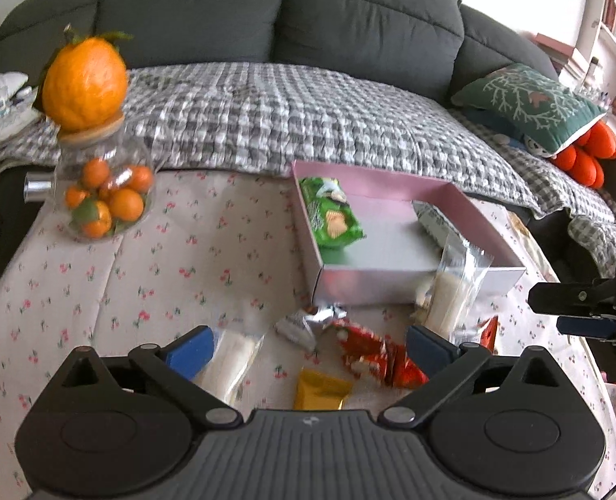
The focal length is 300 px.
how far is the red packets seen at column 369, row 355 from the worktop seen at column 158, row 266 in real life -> Estimated: 0.218 m.
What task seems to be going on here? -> A gripper seems to be sorting wrapped snacks on a table, probably into a box.
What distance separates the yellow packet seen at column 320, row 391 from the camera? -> 0.211 m.
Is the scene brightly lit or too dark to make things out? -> It is brightly lit, and things are easy to make out.
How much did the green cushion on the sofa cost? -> Can't tell from the photo.
